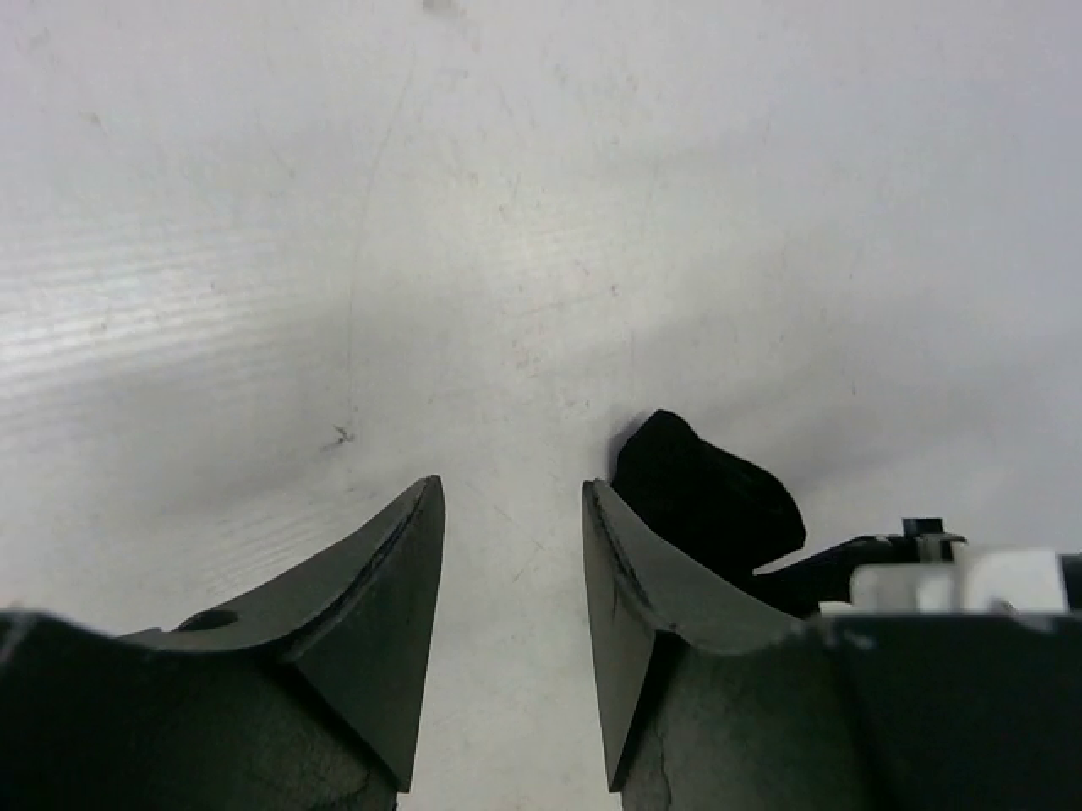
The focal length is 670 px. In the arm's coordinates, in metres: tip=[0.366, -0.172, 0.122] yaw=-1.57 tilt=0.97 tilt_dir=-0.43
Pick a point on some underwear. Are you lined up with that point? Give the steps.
Underwear: pixel (702, 490)
Going straight down, the gripper lands at: (365, 448)
Gap right in the picture ≈ 0.150 m
Gap up in the picture ≈ -0.023 m
Picture right, in the arm's axes = (cos(yaw), sin(yaw)) = (cos(-1.57), sin(-1.57)) = (0.001, -1.000)
Picture up, in the arm's axes = (-sin(yaw), cos(yaw)) = (1.000, 0.001)
Move = gap right × picture right + gap up × picture up = 0.150 × (0.001, -1.000) + (-0.023) × (1.000, 0.001) = (-0.023, -0.150) m
New position = tip + move = (0.366, -0.172) + (-0.023, -0.150) = (0.343, -0.322) m
Distance to move = √((-0.023)² + (-0.150)²) = 0.152 m
Lined up (within 0.02 m)? 0.152 ≥ 0.02, so no
